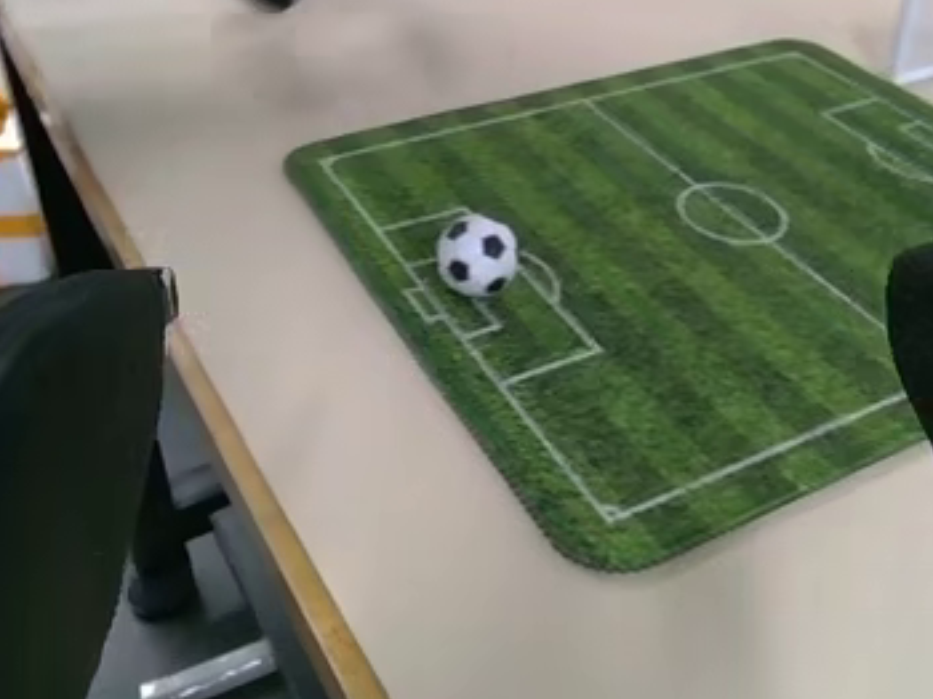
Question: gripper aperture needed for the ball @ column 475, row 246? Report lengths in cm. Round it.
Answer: Roughly 2 centimeters.

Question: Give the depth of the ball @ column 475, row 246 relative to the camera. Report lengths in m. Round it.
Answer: It's 0.30 meters away.

